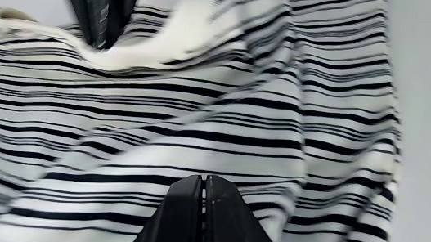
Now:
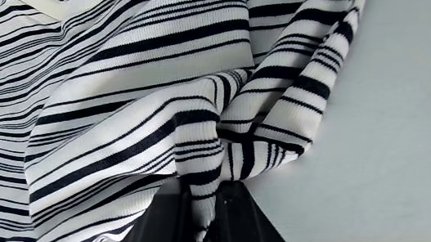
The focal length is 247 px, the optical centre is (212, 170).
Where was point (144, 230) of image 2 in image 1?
on the gripper
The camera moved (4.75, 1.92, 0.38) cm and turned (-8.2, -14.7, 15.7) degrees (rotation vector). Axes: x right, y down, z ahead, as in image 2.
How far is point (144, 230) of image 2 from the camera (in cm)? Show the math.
Match in image 1: it moves with the camera, so can't triangulate
Depth by eye ≈ 6.5 cm
